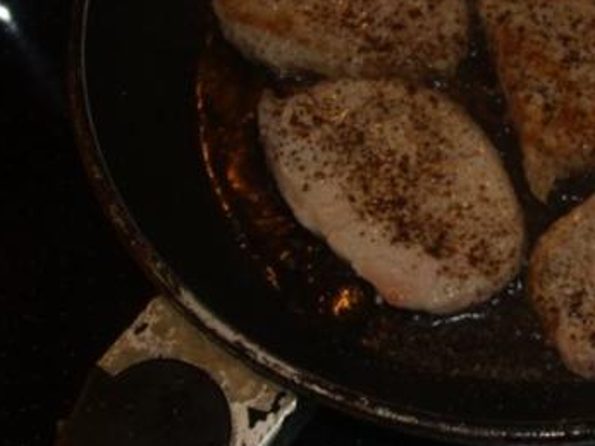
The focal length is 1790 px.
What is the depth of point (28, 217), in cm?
57.1
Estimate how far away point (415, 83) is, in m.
0.580
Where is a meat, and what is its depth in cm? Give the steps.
Pixel: (396, 190)
Edge pixels: (265, 93), (509, 279)
Apparent size = √((509 − 265)² + (279 − 93)²) = 307 px
Real size ≈ 9.5 cm
Distance = focal length × real size ÷ apparent size = 1790 × 9.5 ÷ 307 = 55.4 cm
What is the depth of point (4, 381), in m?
0.544
